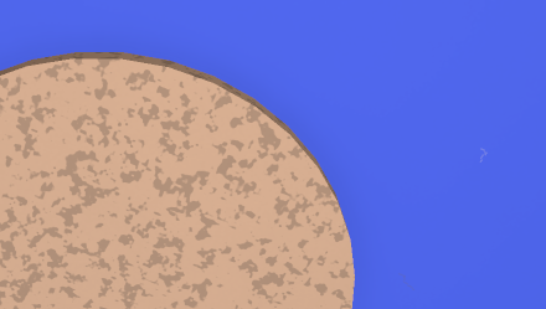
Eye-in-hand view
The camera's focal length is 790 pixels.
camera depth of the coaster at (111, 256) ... 0.154 m
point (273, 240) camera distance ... 0.155 m
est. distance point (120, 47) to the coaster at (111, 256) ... 0.042 m
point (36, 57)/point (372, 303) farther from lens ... point (372, 303)
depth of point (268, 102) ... 0.147 m
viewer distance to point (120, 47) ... 0.141 m
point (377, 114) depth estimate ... 0.150 m
